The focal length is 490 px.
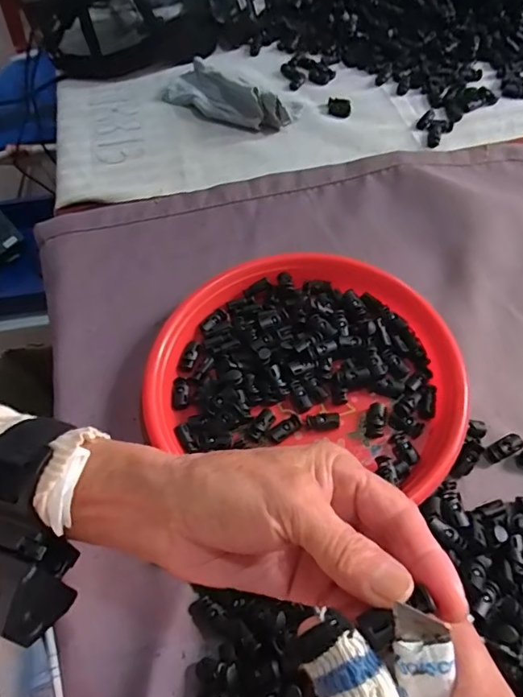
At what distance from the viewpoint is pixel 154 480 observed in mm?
208

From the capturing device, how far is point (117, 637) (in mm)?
331

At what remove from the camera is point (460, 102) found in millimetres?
609

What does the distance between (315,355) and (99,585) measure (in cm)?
24.3

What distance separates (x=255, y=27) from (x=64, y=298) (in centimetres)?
50.0

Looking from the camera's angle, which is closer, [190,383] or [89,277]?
[190,383]

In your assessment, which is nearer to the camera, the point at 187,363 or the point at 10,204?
the point at 187,363

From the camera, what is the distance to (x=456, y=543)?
1.065 ft

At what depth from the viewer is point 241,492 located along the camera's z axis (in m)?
0.188

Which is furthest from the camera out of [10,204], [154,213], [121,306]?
[10,204]

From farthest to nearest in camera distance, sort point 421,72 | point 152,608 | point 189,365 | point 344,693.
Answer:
point 421,72 → point 189,365 → point 152,608 → point 344,693

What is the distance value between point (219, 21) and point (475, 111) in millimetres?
372

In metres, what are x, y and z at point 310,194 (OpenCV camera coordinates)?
(0.055, -0.170, 0.546)

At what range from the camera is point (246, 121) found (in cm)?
61.2

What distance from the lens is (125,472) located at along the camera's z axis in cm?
21.9

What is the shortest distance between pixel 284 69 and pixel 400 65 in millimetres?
152

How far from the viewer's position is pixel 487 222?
0.490 meters

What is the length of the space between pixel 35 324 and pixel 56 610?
2.563ft

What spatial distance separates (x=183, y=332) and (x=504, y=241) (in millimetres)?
326

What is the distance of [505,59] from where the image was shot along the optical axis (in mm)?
649

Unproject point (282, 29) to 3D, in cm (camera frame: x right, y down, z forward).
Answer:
(3.0, -44.9, 70.3)

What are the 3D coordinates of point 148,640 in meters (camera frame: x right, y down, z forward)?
(-0.076, 0.198, 0.323)

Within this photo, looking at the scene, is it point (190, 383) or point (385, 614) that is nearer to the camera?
point (385, 614)
